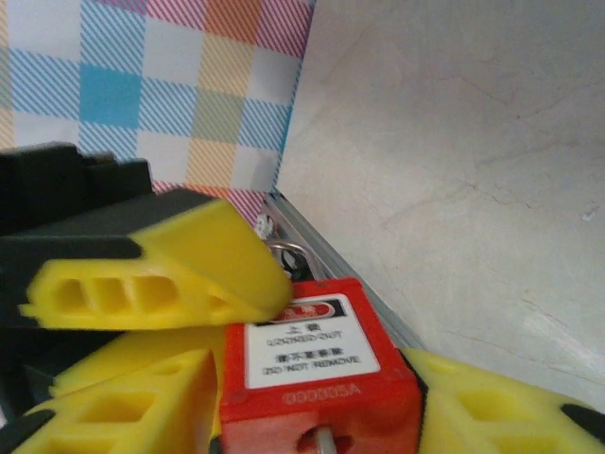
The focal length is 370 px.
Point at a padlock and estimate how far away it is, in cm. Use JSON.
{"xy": [318, 378], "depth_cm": 7.2}
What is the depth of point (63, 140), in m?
0.592
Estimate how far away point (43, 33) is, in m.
0.528
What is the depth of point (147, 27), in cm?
57.0
